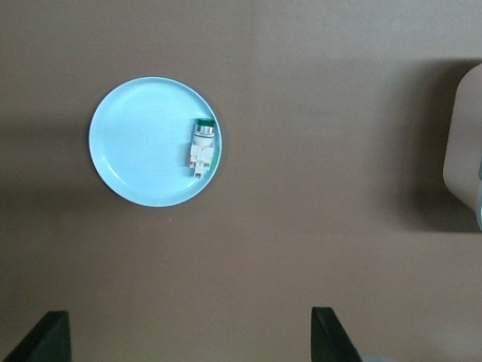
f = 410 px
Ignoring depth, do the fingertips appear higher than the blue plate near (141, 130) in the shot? no
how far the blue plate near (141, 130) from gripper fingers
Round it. 44 cm
